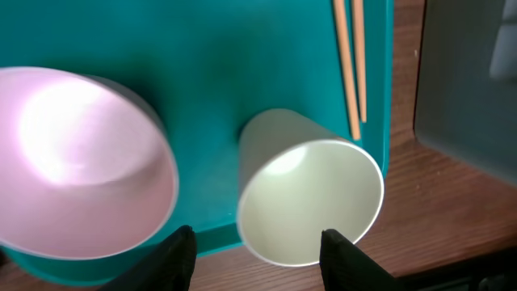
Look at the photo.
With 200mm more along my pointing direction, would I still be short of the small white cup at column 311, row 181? no
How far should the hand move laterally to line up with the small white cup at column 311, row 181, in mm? right by 38
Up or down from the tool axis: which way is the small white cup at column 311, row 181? down
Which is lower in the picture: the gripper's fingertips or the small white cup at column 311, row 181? the gripper's fingertips
